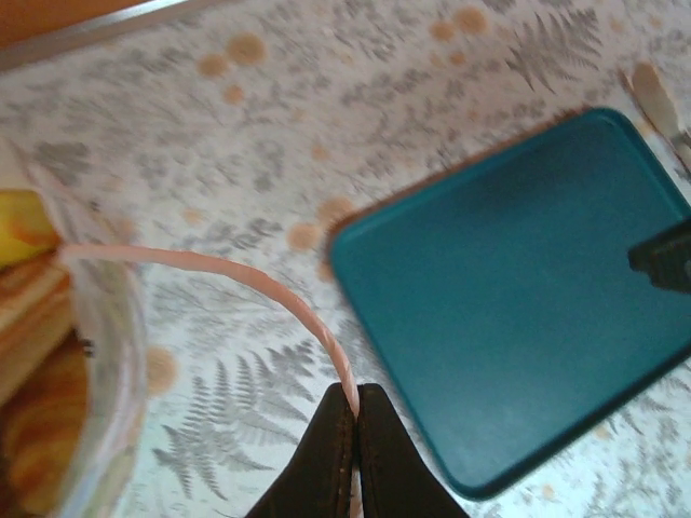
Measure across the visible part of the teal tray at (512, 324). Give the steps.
True size ≈ 27.3 cm
Edge pixels: (470, 166), (607, 415)
Size in the image = √((607 - 470)² + (415 - 166)²) = 284 px
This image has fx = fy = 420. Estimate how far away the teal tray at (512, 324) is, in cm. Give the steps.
Depth = focal length · true size / size in the image = 420 · 27.3 / 284 = 40.4 cm
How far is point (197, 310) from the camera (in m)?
0.370
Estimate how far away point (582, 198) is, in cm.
44.4
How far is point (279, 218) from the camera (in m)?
0.399
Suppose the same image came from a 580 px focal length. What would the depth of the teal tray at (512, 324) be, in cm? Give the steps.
Depth = focal length · true size / size in the image = 580 · 27.3 / 284 = 55.8 cm
